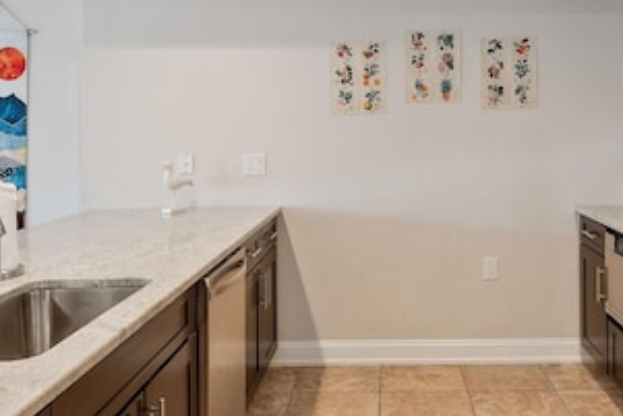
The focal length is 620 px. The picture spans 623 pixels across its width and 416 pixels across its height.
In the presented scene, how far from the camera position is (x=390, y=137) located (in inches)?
141

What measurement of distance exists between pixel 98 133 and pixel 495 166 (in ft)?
7.64

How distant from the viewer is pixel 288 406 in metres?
3.26

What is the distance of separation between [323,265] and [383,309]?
0.44 m

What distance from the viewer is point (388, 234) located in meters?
3.66

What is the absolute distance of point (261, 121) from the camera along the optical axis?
3.65 metres

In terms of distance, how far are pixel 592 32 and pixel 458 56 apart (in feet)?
2.66

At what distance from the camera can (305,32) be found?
3.54m

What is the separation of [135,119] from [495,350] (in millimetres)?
2508

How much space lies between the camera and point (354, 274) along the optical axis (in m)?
3.71

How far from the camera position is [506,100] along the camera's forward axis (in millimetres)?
3455

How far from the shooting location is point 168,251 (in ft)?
8.02

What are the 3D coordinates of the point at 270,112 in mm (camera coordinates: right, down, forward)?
(-228, -570, 3640)

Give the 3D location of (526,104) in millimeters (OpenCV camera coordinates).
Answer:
(1272, -606, 3444)

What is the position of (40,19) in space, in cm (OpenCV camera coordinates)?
(-162, -116, 386)

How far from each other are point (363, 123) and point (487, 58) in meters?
0.82

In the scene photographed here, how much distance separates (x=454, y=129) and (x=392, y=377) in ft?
4.71

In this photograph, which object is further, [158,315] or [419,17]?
[419,17]

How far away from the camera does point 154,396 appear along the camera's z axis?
1.84 metres

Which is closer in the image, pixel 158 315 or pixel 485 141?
pixel 158 315
